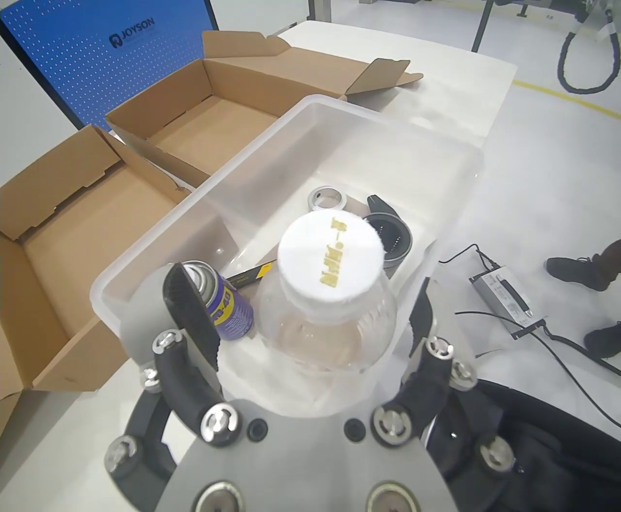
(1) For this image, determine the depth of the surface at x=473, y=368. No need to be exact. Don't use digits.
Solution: eight centimetres
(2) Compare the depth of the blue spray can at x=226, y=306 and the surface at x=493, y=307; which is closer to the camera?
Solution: the blue spray can at x=226, y=306
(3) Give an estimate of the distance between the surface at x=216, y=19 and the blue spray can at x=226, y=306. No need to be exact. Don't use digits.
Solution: two hundred ninety-nine centimetres
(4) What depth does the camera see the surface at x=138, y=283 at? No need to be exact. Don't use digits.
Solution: nineteen centimetres
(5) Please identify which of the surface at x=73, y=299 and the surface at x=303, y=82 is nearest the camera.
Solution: the surface at x=73, y=299
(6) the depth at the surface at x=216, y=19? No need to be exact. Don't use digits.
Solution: one hundred ninety-five centimetres
